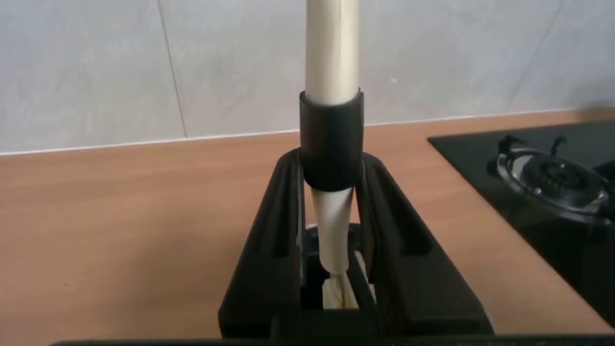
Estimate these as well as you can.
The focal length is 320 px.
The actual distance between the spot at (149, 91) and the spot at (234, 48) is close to 6.5 in.
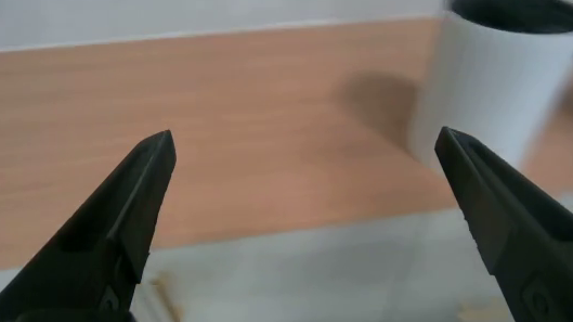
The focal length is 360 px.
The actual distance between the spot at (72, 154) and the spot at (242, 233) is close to 11.6 in.
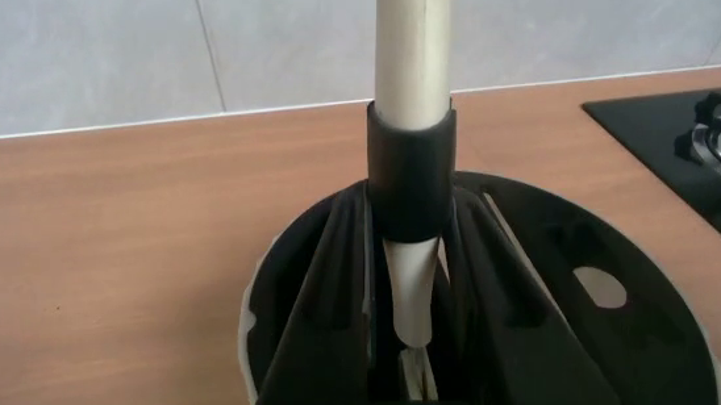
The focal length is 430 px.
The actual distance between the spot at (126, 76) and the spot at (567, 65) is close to 24.4 in.
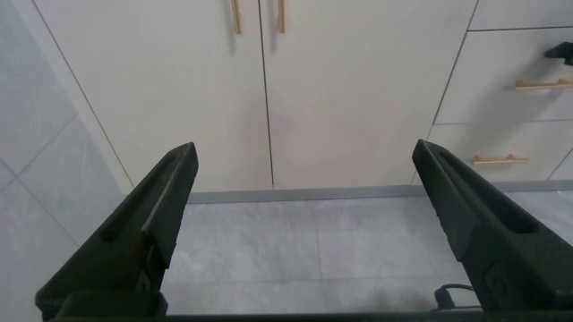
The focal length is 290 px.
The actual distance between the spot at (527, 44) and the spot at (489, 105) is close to 5.7 in.
